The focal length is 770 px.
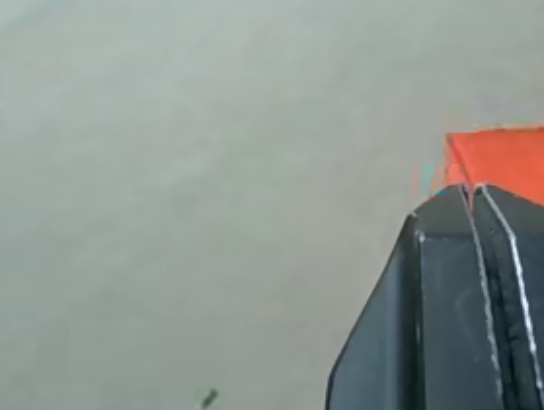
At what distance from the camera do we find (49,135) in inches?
7.59

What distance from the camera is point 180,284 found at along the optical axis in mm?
168

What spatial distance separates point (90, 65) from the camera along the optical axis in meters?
0.204

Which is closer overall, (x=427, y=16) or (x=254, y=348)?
(x=254, y=348)

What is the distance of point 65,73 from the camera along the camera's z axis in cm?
20.3

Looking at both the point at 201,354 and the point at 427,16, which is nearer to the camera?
the point at 201,354

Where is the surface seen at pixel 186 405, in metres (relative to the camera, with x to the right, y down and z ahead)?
(-0.016, 0.038, 0.155)

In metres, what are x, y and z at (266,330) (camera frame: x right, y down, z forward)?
(-0.001, 0.026, 0.161)

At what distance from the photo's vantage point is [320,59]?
199 mm

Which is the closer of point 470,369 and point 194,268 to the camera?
point 470,369

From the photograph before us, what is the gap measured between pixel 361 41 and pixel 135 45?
0.059 metres

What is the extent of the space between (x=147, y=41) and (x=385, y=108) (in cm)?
6.5

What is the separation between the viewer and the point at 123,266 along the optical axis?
172 millimetres

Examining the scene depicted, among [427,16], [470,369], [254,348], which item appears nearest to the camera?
[470,369]

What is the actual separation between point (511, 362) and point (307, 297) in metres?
0.101

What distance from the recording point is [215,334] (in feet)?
0.531

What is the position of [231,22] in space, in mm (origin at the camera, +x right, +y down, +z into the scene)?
(-11, -49, 208)

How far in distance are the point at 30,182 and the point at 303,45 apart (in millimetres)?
74

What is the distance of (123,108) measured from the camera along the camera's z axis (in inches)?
7.70

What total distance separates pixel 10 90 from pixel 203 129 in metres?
0.050

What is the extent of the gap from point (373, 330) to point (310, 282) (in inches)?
3.91

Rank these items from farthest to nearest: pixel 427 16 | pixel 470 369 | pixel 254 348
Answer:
1. pixel 427 16
2. pixel 254 348
3. pixel 470 369

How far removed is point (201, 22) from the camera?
209 mm
